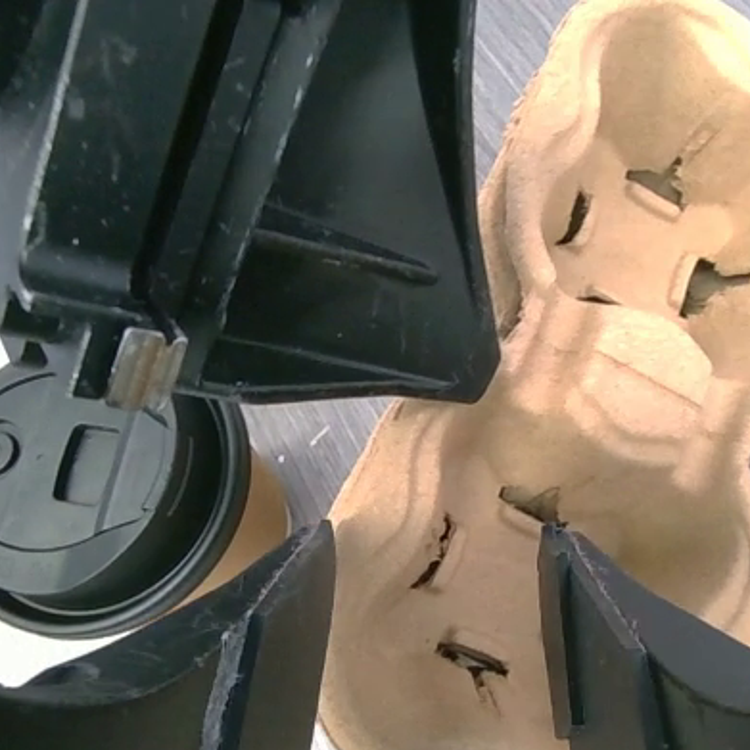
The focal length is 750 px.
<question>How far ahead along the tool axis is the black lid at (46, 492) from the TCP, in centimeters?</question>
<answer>Looks like 3.5 centimeters.</answer>
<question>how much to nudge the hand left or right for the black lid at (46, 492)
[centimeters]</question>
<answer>10.2 centimeters left, approximately.</answer>
